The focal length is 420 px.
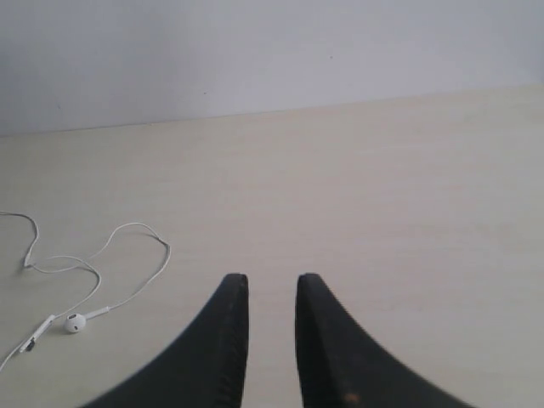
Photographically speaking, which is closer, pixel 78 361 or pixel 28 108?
pixel 78 361

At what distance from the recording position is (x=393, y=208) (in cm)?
44.8

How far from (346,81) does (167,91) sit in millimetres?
284

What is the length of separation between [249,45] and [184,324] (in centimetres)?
42.9

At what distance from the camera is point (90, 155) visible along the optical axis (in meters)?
0.621

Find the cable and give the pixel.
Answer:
(167, 247)

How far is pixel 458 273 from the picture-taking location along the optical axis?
14.41 inches

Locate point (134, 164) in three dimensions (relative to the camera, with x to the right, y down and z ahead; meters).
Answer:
(-0.190, -0.032, 0.587)

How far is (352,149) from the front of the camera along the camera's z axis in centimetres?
56.4

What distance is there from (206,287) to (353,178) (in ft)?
0.734

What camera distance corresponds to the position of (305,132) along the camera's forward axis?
2.036 feet

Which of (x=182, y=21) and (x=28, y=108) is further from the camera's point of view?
(x=28, y=108)

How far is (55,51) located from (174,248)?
1.302 feet

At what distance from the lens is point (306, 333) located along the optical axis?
9.8cm

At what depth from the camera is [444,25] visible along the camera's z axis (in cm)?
61.6

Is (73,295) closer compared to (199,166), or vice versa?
(73,295)

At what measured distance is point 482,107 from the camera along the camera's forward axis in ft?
2.073

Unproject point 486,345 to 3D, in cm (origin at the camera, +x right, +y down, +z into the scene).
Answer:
(15.7, 11.5, 30.7)
